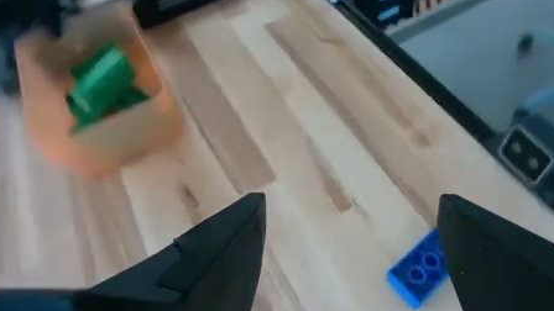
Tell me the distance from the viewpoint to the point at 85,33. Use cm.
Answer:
51 centimeters
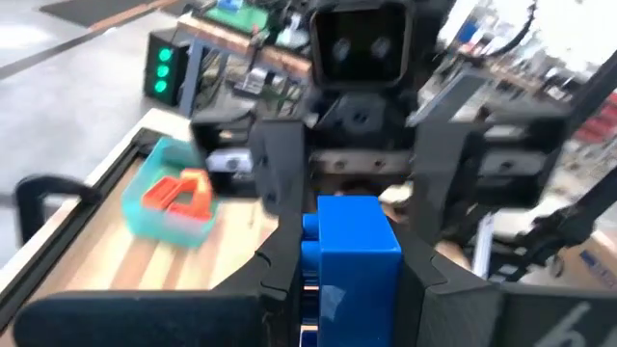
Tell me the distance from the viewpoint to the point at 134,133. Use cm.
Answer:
61 centimeters
